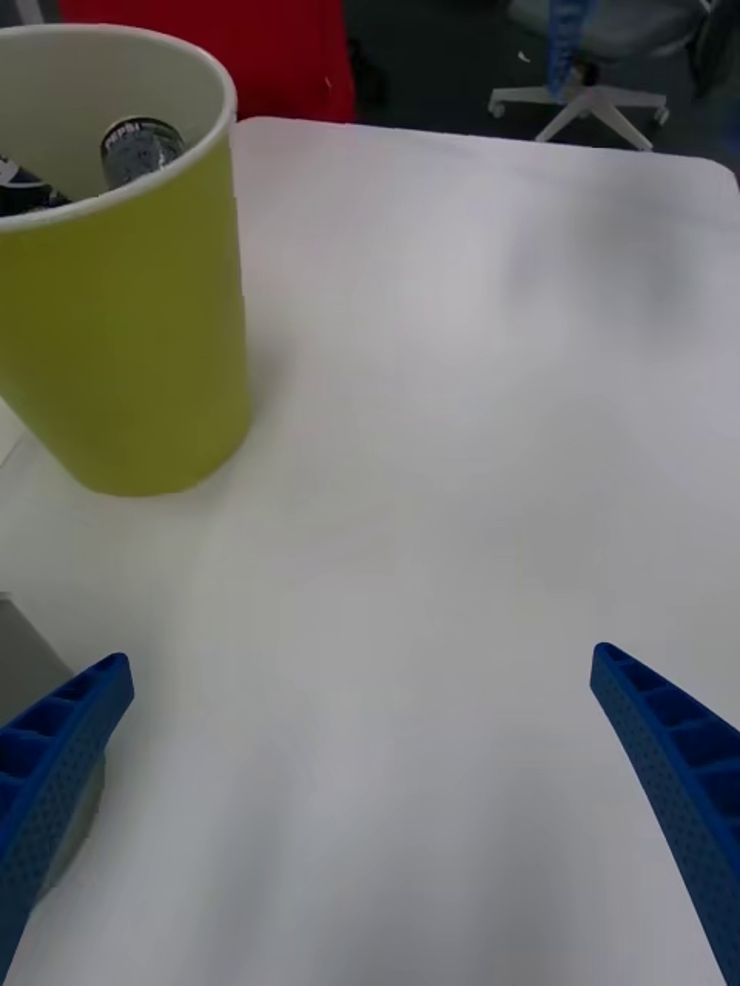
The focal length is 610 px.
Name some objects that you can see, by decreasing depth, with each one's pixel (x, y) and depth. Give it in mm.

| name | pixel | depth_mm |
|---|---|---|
| gray office chair | [612, 30] | 1876 |
| black battery | [133, 148] | 346 |
| yellow-green paper cup | [122, 338] | 312 |

